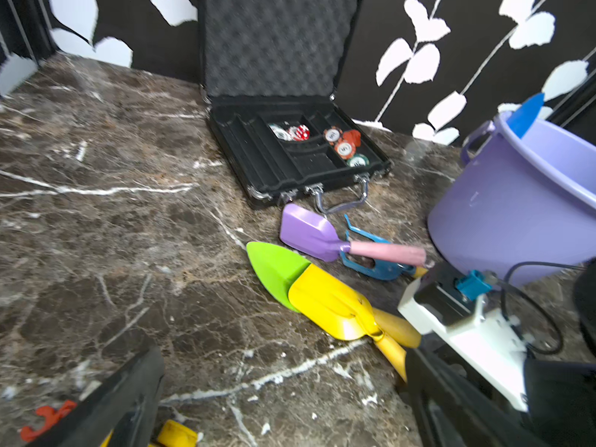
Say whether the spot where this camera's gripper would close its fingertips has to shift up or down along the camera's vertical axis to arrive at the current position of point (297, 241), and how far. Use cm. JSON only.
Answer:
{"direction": "up", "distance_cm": 2.7}

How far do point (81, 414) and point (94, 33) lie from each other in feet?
2.073

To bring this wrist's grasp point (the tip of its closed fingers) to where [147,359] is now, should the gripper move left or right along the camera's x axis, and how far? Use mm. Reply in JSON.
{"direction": "left", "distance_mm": 47}

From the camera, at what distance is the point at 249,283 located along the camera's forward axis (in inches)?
11.17

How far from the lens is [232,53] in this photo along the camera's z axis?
39.1 cm

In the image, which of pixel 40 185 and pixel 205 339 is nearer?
pixel 205 339

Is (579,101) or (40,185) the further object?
(579,101)

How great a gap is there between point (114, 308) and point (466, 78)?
0.799 m

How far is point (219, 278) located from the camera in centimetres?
27.6

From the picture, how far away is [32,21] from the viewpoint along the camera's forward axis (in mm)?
397

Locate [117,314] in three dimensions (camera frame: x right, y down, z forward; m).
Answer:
(-0.167, 0.079, 0.223)

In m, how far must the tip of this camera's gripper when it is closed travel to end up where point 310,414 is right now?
0.175

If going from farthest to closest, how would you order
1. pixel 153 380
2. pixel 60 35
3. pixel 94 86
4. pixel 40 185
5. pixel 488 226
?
pixel 60 35, pixel 94 86, pixel 488 226, pixel 40 185, pixel 153 380

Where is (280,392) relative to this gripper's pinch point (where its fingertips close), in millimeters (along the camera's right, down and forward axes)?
(-11, 96, 135)

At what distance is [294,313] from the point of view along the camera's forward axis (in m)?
0.279

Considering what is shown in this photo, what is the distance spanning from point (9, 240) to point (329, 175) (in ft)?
1.234

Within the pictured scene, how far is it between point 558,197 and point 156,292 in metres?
0.435

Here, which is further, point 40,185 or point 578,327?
point 578,327

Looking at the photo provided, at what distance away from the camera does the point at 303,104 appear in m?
0.503

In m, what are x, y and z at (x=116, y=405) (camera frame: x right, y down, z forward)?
(-0.052, 0.049, 0.070)

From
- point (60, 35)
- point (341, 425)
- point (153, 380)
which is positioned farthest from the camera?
point (60, 35)

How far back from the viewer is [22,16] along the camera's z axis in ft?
1.271

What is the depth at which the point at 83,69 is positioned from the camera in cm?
41.8

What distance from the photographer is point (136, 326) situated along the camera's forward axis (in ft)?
0.731

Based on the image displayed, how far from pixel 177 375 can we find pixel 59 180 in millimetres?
258

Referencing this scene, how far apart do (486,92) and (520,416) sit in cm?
71.0

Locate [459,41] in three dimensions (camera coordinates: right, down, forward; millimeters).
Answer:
(346, -368, 552)
